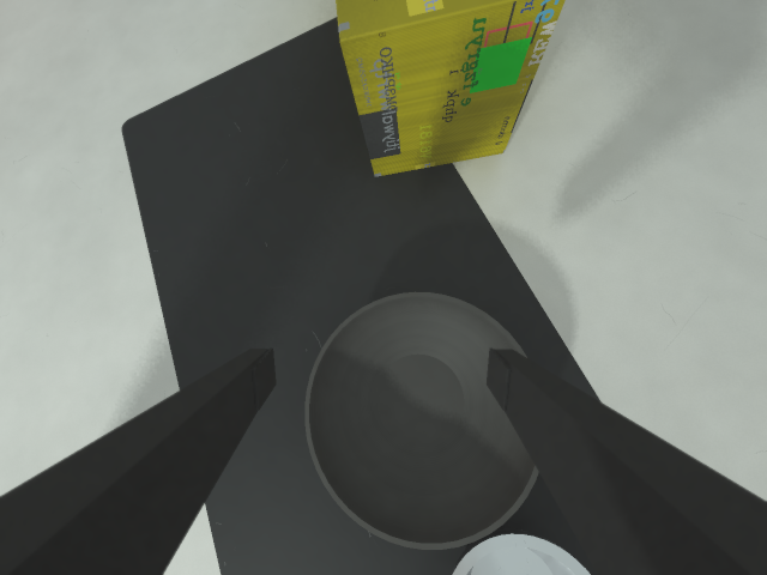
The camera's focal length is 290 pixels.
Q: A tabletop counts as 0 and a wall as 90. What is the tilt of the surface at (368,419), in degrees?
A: 26 deg.
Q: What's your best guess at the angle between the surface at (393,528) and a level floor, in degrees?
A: 80 deg.
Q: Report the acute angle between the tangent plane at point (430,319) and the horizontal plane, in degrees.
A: 42 deg.
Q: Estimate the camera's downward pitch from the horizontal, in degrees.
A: 75 deg.
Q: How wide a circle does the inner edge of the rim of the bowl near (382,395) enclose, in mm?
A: 105 millimetres.
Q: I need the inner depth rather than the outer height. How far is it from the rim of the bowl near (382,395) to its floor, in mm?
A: 30 millimetres.
